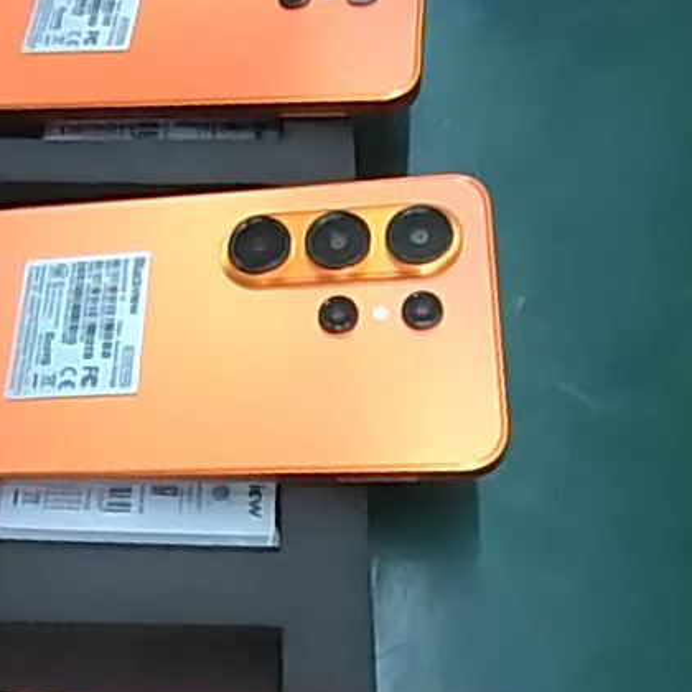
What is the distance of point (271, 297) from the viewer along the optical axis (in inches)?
9.62

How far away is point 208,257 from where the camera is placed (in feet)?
0.820

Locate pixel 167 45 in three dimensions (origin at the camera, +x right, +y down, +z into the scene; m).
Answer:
(-0.052, -0.089, 0.284)

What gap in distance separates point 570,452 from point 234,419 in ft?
0.317

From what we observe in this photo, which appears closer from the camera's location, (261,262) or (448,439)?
(448,439)

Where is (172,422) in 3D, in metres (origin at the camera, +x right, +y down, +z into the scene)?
(-0.041, 0.018, 0.233)

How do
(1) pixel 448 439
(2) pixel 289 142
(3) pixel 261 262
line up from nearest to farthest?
(1) pixel 448 439 → (3) pixel 261 262 → (2) pixel 289 142

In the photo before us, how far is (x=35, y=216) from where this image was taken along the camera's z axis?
26.5 centimetres

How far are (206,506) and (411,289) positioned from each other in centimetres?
7.5

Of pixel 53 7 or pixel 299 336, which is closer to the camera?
pixel 299 336

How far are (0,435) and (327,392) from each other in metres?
0.080

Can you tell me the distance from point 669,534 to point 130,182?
16.8 centimetres

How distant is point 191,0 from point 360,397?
13.9 centimetres

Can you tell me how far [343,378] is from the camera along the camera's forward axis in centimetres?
23.4

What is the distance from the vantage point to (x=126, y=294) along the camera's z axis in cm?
25.0

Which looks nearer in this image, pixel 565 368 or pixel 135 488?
pixel 135 488

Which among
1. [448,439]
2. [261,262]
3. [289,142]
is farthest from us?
[289,142]

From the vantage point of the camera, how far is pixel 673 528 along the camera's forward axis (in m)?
0.267

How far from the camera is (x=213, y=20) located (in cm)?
28.6

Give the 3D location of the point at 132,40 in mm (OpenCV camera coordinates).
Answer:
(-63, -91, 286)

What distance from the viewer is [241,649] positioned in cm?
22.6

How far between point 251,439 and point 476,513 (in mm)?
73

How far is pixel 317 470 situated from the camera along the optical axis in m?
0.225
